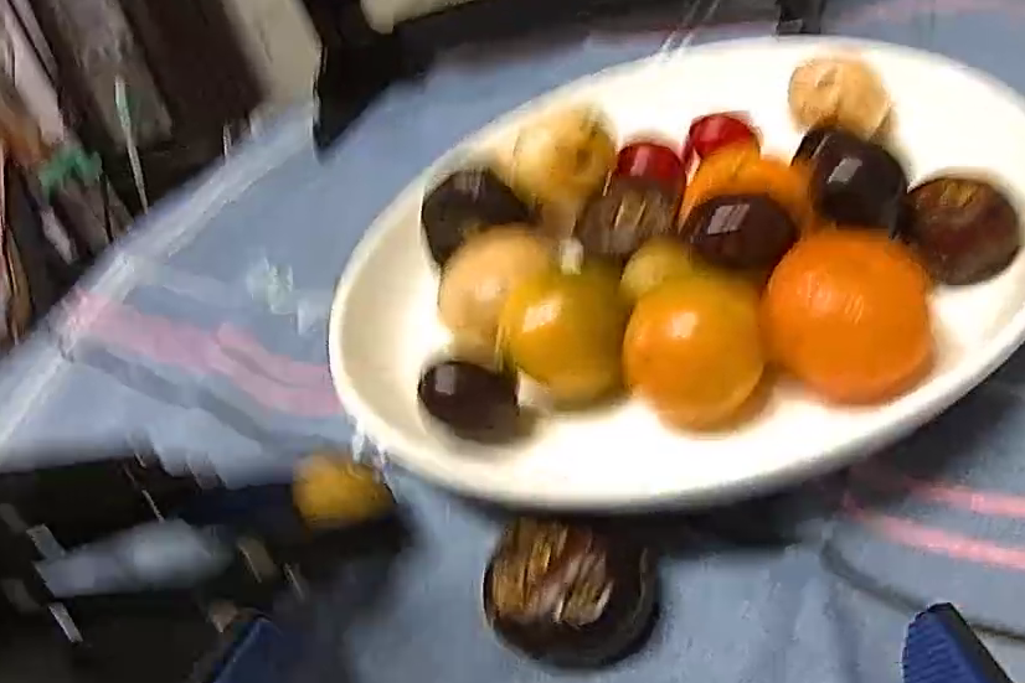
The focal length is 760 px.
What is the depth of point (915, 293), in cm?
17.6
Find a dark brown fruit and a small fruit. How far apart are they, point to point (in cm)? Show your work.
Dark brown fruit: pixel (571, 590), depth: about 17.0 cm
Small fruit: pixel (341, 491), depth: about 21.1 cm
Gap in the image plane: about 7.0 cm
Depth gap = 21.1 - 17.0 = 4.1 cm
Total distance = sqrt(gap in the image plane^2 + depth gap^2) = sqrt(7.0^2 + 4.1^2) = 8.1 cm
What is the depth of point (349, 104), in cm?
52.4
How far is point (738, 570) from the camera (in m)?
0.179
